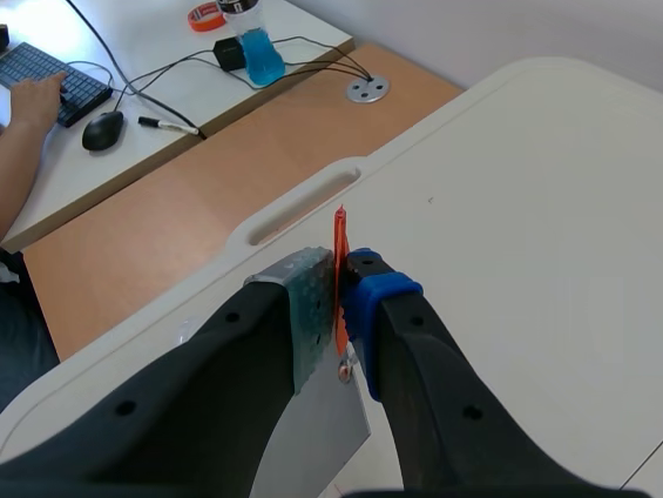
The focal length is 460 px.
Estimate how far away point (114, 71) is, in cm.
95.7
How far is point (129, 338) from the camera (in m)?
0.304
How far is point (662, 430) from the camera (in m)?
0.229
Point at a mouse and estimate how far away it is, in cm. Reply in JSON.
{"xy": [102, 129], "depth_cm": 80.3}
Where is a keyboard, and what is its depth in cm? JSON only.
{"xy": [25, 61], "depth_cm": 102.5}
